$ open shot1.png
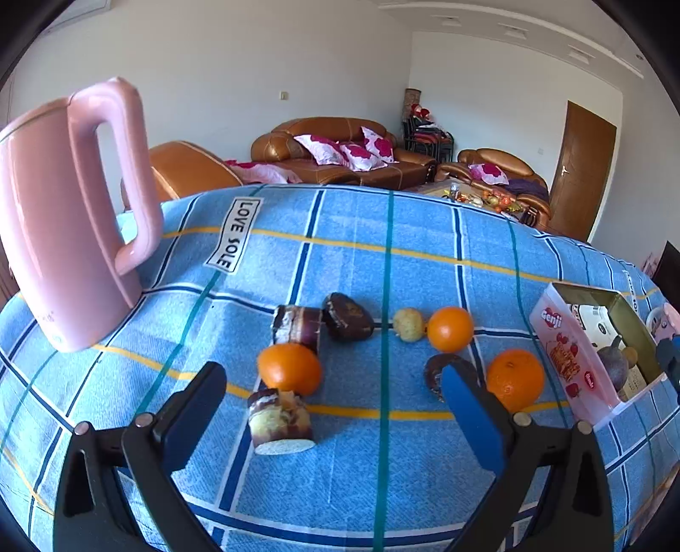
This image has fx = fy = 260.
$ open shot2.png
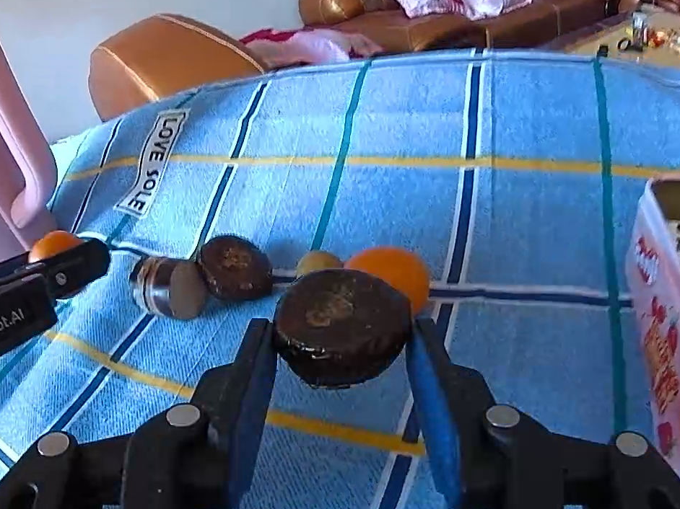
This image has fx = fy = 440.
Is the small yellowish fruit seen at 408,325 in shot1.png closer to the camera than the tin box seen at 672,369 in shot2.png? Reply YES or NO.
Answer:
NO
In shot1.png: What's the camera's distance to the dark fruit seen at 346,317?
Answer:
roughly 17.8 cm
